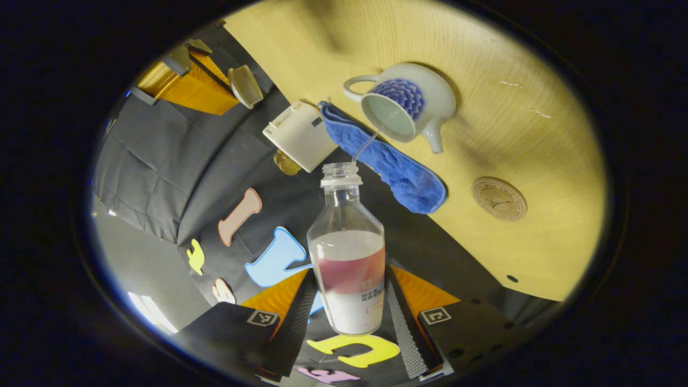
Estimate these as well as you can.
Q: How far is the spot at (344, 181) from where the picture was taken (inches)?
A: 4.6 in.
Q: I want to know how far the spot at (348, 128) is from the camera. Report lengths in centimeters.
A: 36.4 cm.
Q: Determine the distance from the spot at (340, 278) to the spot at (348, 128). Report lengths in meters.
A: 0.351 m.
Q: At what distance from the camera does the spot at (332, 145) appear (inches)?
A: 22.2 in.
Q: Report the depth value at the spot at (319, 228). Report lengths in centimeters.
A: 11.7 cm.
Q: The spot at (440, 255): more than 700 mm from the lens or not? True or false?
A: False.
